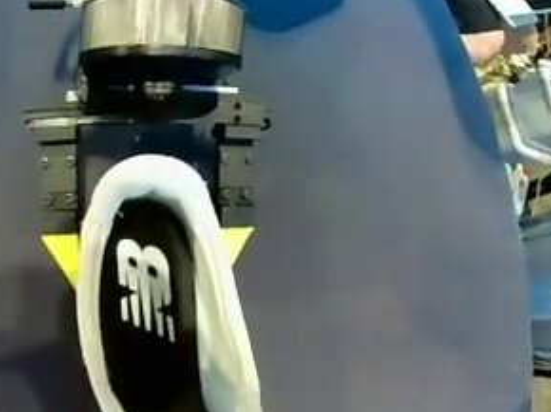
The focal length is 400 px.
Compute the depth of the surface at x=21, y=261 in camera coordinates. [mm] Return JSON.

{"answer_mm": 221}

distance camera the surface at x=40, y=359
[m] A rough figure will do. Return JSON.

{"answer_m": 0.21}

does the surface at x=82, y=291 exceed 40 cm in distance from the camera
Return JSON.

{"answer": false}

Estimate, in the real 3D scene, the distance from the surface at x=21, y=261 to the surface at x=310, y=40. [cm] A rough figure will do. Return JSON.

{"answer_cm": 30}

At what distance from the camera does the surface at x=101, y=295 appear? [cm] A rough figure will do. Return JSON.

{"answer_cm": 20}

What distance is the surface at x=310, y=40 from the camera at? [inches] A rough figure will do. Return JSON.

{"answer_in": 14}

